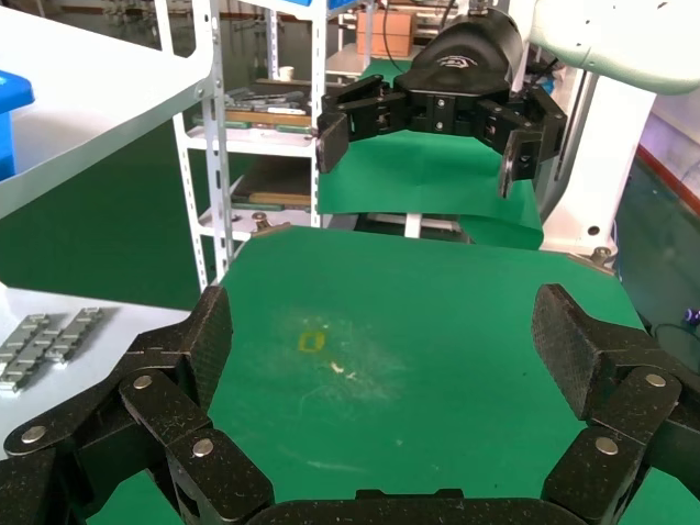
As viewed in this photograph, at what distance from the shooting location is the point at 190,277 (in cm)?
215.3

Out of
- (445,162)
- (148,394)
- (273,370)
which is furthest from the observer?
(445,162)

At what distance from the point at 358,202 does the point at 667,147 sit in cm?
340.4

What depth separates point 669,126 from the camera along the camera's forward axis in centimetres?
374.3

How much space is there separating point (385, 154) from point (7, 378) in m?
1.041

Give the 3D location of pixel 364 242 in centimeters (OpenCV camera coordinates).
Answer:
(2.4, -3.4, 80.5)

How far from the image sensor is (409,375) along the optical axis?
1.813 feet

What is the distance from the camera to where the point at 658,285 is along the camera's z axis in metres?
2.541

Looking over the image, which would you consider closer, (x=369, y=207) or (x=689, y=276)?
(x=369, y=207)

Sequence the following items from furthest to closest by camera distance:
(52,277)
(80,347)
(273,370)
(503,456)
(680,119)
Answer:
(680,119) > (52,277) > (80,347) > (273,370) > (503,456)

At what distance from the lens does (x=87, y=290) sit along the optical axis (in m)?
2.035

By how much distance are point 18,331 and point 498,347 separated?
69.3 cm

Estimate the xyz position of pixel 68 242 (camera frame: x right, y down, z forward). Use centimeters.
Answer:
(-138.8, -10.0, 233.9)

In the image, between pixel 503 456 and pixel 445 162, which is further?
pixel 445 162

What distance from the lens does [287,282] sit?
691mm

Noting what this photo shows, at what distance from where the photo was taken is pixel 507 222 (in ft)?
4.645

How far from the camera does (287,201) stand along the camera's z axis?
1810 mm

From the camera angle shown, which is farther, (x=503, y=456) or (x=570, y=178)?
(x=570, y=178)

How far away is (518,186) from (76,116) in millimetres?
1152

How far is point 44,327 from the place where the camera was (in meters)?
0.729

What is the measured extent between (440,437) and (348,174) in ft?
3.391

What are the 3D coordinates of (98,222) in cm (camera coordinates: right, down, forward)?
(-133.3, -21.2, 251.6)

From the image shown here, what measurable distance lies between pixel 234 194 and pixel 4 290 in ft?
3.503
